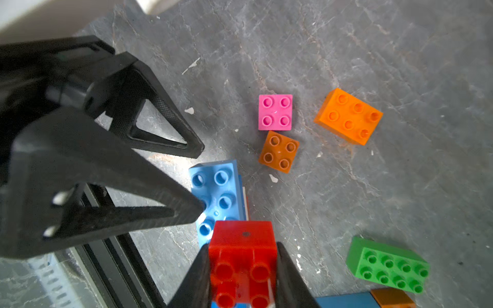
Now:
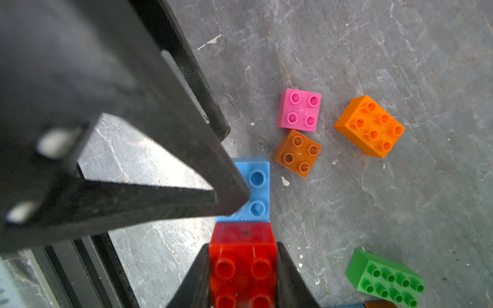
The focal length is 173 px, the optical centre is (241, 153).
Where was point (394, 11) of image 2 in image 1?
[360, 0]
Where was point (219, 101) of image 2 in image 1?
[205, 115]
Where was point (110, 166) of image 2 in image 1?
hidden
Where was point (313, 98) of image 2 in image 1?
[283, 100]
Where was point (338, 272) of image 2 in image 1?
[338, 260]
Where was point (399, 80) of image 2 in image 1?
[376, 65]
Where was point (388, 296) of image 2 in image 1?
[390, 282]
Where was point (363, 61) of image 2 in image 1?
[335, 54]
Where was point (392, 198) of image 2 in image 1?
[386, 183]
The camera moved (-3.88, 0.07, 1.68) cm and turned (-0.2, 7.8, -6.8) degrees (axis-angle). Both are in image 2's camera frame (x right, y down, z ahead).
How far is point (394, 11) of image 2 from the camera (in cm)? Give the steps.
In image 1: (360, 0)
Lens distortion: small, but non-square pixels can throw off triangulation
Depth by eye: about 16.5 cm
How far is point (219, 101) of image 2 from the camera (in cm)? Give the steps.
In image 1: (205, 115)
Lens distortion: small
Without the rotation = (205, 115) rotated by (0.2, -7.8, 6.8) degrees = (185, 107)
Disparity in x = 185 - 219 = -34 px
Pixels from centre = 185 - 241 = -56 px
Depth = (focal length * move right - pixels from centre * move ahead) / disparity = (173 * (-3.88) - (-56) * 1.68) / (-34) = (-671.24 - (-94.08)) / (-34) = -577.16 / (-34) = 17.0 cm
